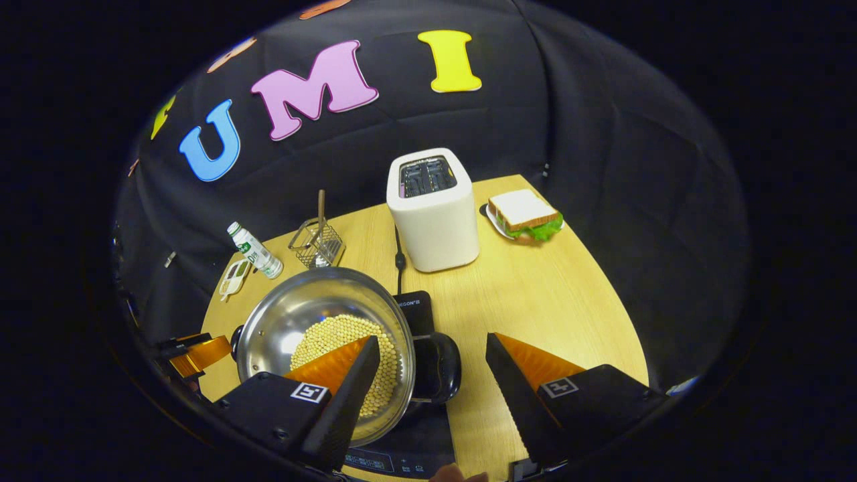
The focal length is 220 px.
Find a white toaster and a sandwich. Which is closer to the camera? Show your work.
White toaster: pixel (433, 209), depth ≈ 27.9 cm
Sandwich: pixel (524, 215), depth ≈ 36.3 cm
Depths: 27.9 < 36.3
Answer: white toaster
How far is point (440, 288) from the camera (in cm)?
35.9
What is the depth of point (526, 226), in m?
0.355
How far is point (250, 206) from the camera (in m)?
0.613
